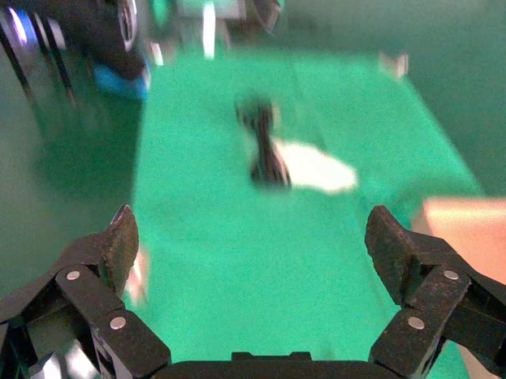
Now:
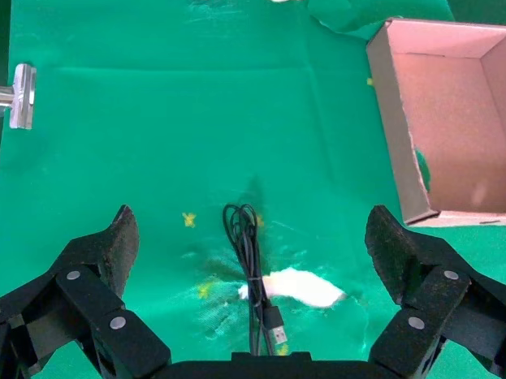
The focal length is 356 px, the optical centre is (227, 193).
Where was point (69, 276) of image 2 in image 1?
on the gripper
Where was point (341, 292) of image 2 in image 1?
out of view
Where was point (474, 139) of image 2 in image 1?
out of view
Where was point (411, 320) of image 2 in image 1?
on the gripper
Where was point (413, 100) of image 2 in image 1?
hidden
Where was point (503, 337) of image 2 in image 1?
on the gripper
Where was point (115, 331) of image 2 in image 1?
on the gripper
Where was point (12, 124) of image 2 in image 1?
hidden
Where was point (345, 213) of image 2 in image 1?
hidden
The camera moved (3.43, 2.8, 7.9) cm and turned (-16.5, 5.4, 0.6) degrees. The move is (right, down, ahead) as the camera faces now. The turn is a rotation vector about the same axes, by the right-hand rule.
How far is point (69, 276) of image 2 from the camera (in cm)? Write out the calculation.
In image 1: it moves with the camera, so can't triangulate
Depth by eye ≈ 9.8 cm
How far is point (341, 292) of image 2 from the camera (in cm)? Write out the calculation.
In image 1: out of view, so can't triangulate
Depth by eye ≈ 34.8 cm
